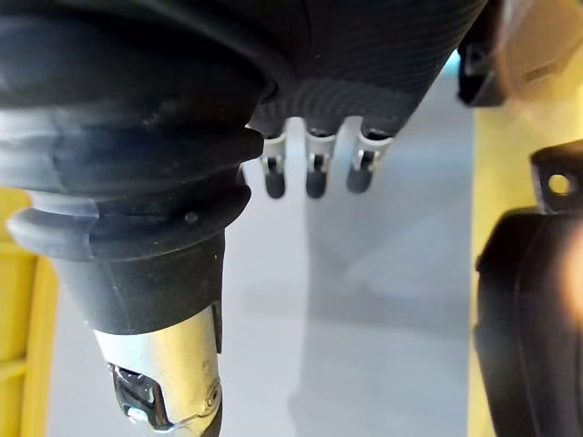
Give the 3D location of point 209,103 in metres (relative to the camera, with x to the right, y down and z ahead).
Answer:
(-0.013, -0.022, 0.048)

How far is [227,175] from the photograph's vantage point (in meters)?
0.064

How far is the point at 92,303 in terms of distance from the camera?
6.2cm

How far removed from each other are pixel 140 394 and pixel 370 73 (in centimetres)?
11.5

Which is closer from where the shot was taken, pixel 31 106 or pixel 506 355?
pixel 31 106

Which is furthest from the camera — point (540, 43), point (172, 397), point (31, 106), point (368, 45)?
point (540, 43)

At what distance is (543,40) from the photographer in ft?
0.410

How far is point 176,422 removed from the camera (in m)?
0.095

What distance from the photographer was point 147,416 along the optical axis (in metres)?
0.088

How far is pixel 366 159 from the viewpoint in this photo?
156 mm

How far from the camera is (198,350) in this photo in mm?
85

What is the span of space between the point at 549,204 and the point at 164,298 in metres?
0.101

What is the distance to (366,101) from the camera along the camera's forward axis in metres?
0.084

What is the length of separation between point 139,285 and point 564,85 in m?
0.182

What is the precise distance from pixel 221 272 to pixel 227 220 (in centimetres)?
2.3

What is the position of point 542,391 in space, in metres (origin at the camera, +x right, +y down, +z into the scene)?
(0.069, 0.044, 0.072)

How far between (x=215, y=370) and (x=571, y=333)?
0.341 ft

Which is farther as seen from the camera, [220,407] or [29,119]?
[220,407]

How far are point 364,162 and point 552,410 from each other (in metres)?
0.115

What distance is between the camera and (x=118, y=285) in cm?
6.1

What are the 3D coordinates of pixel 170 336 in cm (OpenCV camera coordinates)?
(-3.1, 3.0, 7.6)

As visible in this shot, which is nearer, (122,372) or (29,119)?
(29,119)

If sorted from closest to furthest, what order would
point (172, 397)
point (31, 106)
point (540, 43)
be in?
point (31, 106) → point (172, 397) → point (540, 43)
